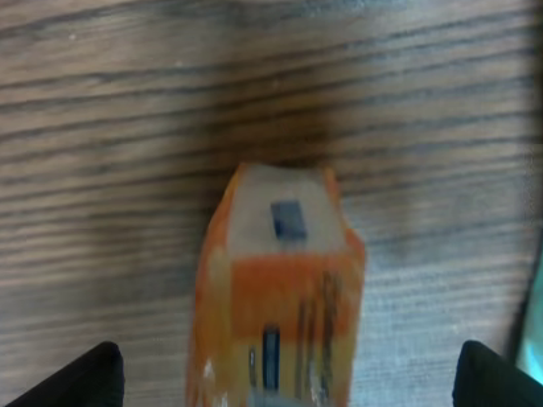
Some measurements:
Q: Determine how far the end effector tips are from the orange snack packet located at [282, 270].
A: about 41 mm
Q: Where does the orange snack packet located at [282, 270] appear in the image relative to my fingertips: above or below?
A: above
